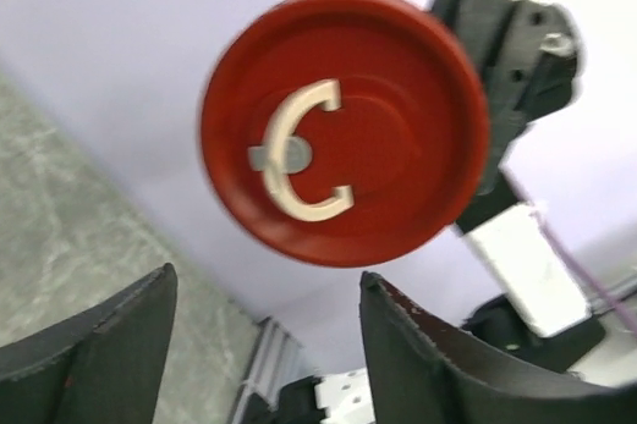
Question: Would you mind estimating how wide the red lid seen at (349, 70) is in centimetres? Digits only.
Answer: 11.0

